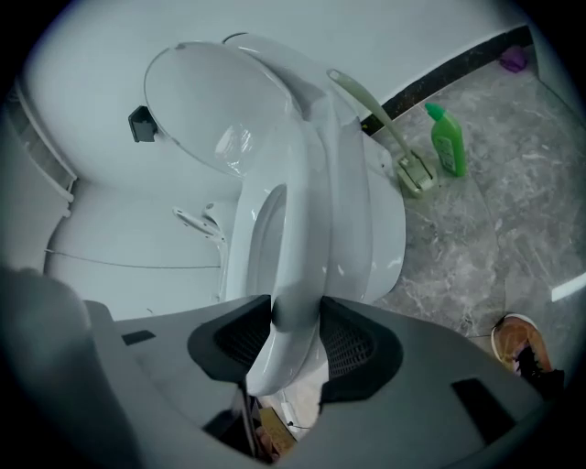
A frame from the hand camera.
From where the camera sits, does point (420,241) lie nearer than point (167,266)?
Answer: yes
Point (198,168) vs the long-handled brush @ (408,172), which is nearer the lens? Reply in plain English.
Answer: The long-handled brush @ (408,172) is closer to the camera.
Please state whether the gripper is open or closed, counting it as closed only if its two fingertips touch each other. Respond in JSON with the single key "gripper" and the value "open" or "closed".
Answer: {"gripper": "open"}
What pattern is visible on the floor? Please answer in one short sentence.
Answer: The floor has a grey marbled pattern with lighter veins.
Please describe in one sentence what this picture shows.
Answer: A wide-angle view shows a gripper with dark fingertips at a white toilet in a bathroom, with a brush, a green bottle and a shoe visible on the floor to the right.
